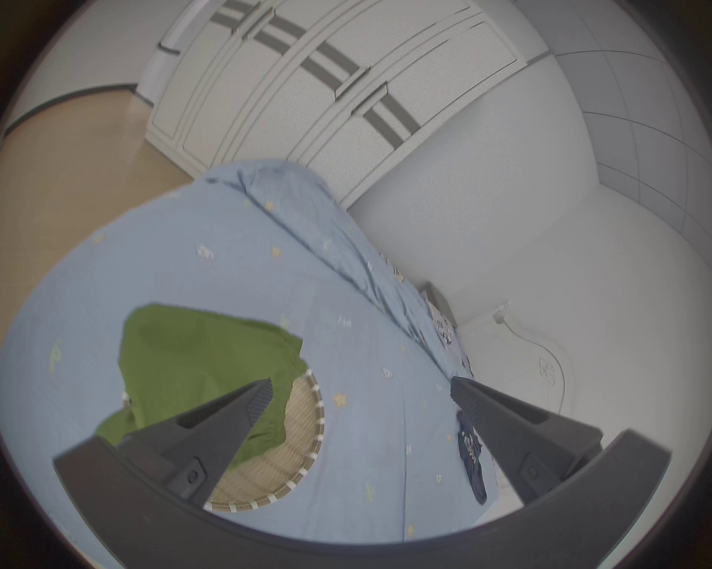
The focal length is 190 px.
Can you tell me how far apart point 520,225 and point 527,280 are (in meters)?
0.574

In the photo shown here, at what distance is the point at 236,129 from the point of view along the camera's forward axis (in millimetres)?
781

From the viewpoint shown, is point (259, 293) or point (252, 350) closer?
point (252, 350)

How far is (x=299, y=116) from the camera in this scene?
77.1cm

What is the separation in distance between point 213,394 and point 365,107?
1181 mm

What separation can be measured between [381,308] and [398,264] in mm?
1162

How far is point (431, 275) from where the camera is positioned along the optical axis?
196.5 centimetres

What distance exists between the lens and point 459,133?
3.729ft

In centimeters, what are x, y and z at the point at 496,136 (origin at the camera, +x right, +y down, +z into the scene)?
(114.1, -121.1, 109.3)

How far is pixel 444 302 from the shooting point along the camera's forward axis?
1.967 m

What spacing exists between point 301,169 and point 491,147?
1524mm

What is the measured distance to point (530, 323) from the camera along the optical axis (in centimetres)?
122.0

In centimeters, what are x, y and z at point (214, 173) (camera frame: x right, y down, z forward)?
(-48.5, -38.2, 50.5)

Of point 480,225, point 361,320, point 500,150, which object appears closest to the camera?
point 361,320

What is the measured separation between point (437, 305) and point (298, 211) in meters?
1.472

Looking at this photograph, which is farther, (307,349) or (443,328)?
(443,328)

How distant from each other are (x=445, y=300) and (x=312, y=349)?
6.575 ft

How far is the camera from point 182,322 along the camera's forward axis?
19.1 centimetres

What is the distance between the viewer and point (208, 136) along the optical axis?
78.3 centimetres

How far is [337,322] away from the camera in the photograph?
560 mm

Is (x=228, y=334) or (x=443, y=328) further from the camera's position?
(x=443, y=328)

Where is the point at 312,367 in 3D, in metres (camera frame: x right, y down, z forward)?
(-0.097, 0.186, 0.407)

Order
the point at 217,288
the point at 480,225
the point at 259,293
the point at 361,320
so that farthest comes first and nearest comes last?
the point at 480,225
the point at 361,320
the point at 259,293
the point at 217,288
